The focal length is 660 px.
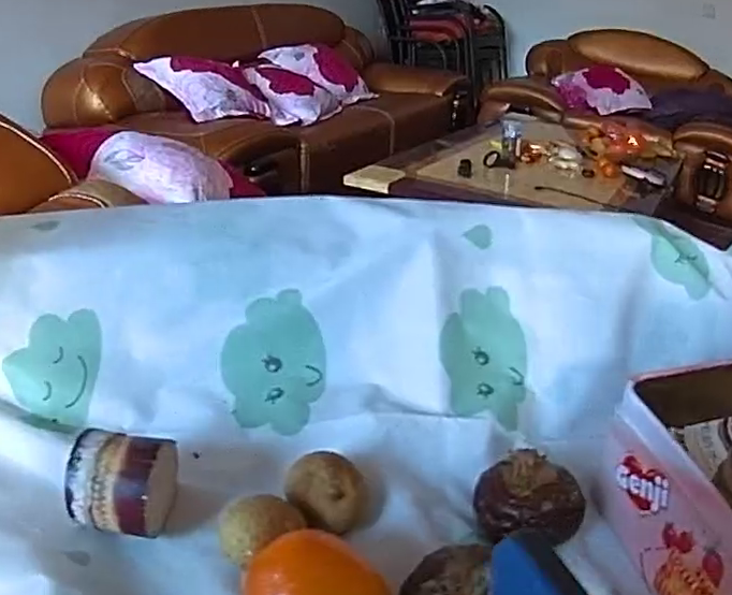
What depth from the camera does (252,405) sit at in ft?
0.87

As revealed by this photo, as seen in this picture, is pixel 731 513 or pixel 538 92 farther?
pixel 538 92

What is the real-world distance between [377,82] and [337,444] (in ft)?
11.23

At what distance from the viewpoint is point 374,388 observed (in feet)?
0.88

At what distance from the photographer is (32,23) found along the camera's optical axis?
219.0 cm

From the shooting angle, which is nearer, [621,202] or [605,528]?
[605,528]

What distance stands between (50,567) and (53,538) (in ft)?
0.05

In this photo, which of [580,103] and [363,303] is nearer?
[363,303]

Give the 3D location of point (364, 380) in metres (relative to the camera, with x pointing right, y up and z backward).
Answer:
(0.000, -0.034, -0.272)

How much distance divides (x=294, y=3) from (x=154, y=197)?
2.79 meters

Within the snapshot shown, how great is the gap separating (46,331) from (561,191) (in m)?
1.62

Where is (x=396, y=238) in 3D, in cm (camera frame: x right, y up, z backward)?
(1.4, 2.6, -29.3)

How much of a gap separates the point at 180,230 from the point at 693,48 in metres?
4.33

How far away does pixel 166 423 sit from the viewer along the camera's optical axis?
25.7 centimetres

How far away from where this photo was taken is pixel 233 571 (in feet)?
0.63

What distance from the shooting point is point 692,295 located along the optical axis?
0.29m

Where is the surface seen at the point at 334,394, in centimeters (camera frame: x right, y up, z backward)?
(-1.3, -3.9, -26.7)

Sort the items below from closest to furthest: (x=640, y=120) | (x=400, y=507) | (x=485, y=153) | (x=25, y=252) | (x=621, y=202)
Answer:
(x=400, y=507) → (x=25, y=252) → (x=621, y=202) → (x=485, y=153) → (x=640, y=120)

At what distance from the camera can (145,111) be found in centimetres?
225.3

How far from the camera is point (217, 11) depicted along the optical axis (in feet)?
9.26

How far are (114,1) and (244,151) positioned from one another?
1175mm

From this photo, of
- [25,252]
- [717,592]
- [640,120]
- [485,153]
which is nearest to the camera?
[717,592]

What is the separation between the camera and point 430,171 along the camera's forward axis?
179.9cm
